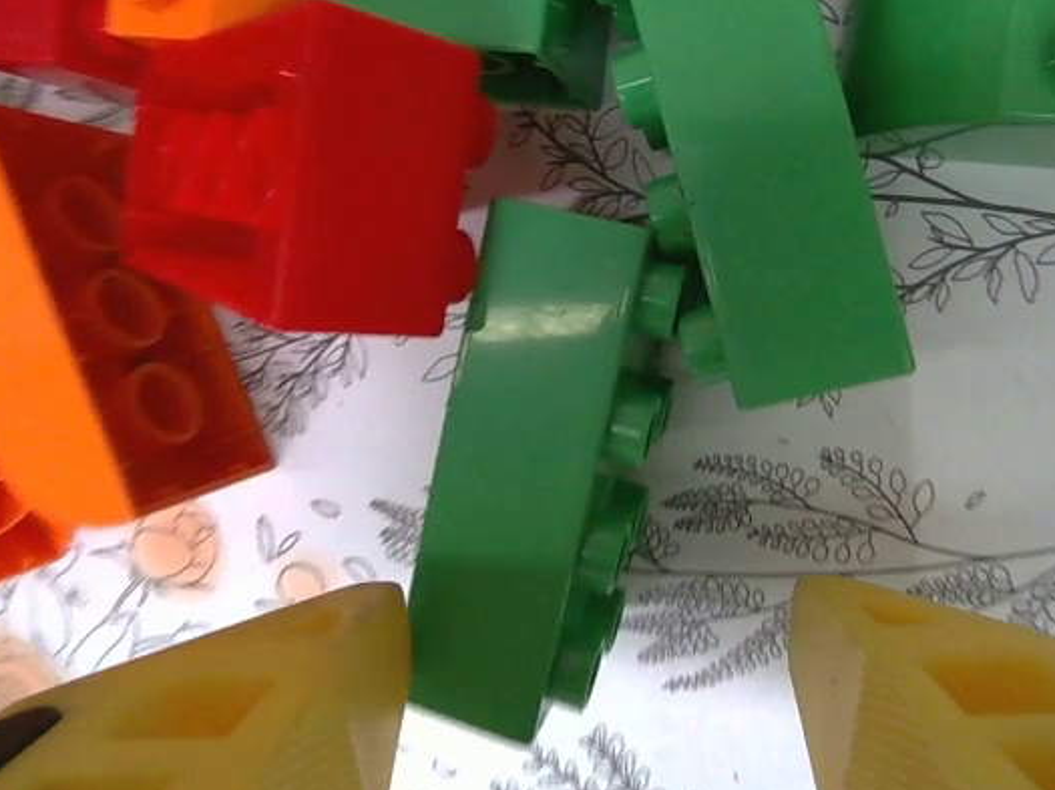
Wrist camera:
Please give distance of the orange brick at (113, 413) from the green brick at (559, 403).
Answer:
I get 6.6cm.
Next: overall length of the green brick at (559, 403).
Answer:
Approximately 6.2cm.
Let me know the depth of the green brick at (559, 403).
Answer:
Maybe 9.0cm.
